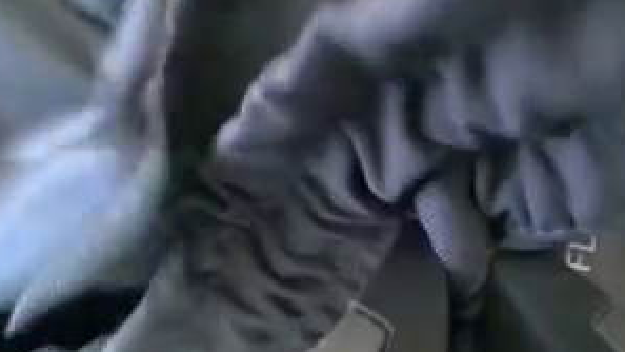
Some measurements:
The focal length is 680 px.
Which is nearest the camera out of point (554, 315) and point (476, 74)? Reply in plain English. I'd say point (554, 315).
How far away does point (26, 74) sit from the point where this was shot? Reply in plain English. Around 23.8 cm.
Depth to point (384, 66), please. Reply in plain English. Depth: 9.7 cm.
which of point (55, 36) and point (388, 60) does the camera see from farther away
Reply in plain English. Point (55, 36) is more distant.
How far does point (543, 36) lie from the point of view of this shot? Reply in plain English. Close to 9.2 cm.
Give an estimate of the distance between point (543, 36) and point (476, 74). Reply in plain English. Looks like 1.1 cm.
